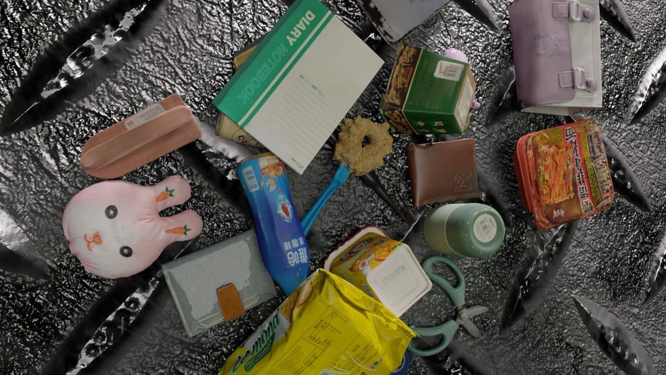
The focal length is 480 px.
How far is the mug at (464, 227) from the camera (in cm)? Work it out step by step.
Endpoints: (423, 223), (505, 234)
True size ≈ 12.8 cm
Apparent size = √((505 − 423)² + (234 − 223)²) = 83 px
Depth = focal length × true size ÷ apparent size = 480 × 12.8 ÷ 83 = 74.0 cm
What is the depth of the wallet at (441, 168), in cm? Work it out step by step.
Endpoints: (409, 175), (476, 168)
True size ≈ 11.0 cm
Apparent size = √((476 − 409)² + (175 − 168)²) = 67 px
Depth = focal length × true size ÷ apparent size = 480 × 11.0 ÷ 67 = 78.8 cm
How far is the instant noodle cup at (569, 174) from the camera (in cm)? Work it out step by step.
Endpoints: (552, 127), (574, 220)
True size ≈ 16.5 cm
Apparent size = √((574 − 552)² + (220 − 127)²) = 96 px
Depth = focal length × true size ÷ apparent size = 480 × 16.5 ÷ 96 = 82.5 cm
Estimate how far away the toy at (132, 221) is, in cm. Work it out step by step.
Endpoints: (62, 227), (202, 227)
True size ≈ 17.7 cm
Apparent size = 202 − 62 = 140 px
Depth = focal length × true size ÷ apparent size = 480 × 17.7 ÷ 140 = 60.7 cm
